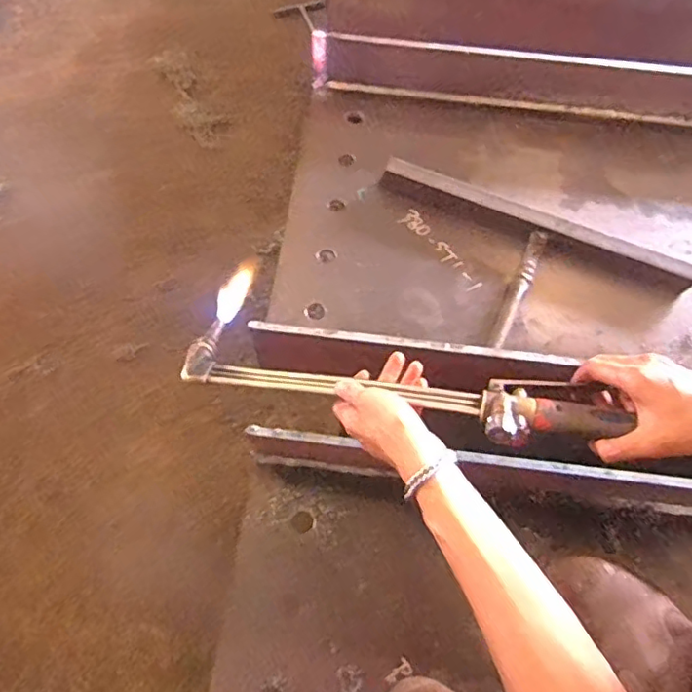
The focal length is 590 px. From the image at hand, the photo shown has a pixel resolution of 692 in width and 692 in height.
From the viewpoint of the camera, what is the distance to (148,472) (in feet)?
3.978

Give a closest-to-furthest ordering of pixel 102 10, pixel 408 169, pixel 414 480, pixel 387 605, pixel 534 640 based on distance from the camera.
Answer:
pixel 534 640
pixel 414 480
pixel 387 605
pixel 408 169
pixel 102 10

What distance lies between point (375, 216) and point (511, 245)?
201 mm

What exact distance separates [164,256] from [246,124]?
45.5cm

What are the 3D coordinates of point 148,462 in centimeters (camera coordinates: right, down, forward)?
(-40.7, 24.0, 122.1)

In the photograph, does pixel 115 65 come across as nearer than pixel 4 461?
No

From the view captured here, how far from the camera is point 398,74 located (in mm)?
954

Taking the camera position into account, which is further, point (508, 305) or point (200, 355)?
point (508, 305)

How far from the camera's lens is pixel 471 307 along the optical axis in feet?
2.612

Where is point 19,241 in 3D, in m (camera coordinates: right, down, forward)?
(-0.805, -0.258, 1.459)

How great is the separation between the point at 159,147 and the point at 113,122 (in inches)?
6.19

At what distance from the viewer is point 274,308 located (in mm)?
800

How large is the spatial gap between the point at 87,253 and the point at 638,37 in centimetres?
128.5

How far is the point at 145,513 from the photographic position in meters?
1.172

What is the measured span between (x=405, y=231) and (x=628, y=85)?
1.459ft

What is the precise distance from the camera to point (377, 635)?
2.046 ft

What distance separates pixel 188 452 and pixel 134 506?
145mm

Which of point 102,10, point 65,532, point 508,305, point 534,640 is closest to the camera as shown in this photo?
point 534,640

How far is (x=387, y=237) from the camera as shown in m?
0.860

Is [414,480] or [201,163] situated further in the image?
[201,163]

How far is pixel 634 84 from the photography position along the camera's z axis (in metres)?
0.943

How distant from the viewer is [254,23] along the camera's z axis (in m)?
1.760

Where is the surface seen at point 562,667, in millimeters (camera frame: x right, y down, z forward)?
(134, 199, 367)
